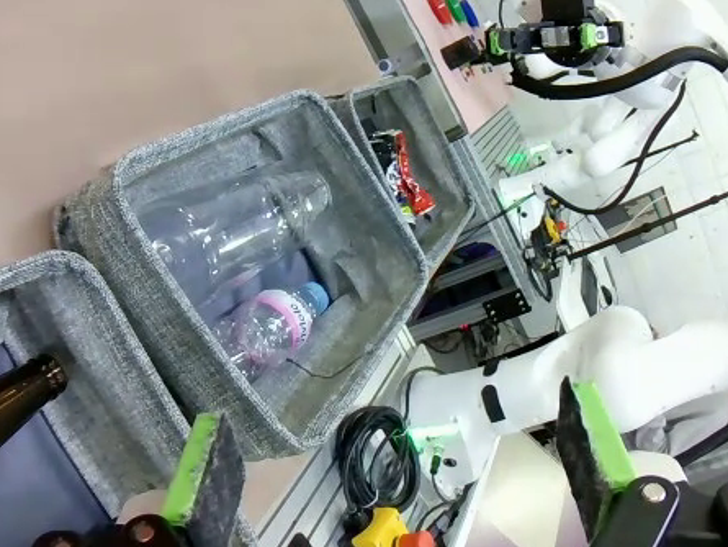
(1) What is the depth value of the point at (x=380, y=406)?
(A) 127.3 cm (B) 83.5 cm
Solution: (B) 83.5 cm
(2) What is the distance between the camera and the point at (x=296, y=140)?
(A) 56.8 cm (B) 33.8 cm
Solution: (A) 56.8 cm
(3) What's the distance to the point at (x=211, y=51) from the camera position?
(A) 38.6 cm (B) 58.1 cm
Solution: (B) 58.1 cm
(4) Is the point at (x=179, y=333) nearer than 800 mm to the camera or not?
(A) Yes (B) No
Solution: (A) Yes
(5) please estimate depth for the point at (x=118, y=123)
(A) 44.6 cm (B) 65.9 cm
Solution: (A) 44.6 cm
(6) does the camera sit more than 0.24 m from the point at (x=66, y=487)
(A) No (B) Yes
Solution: (B) Yes
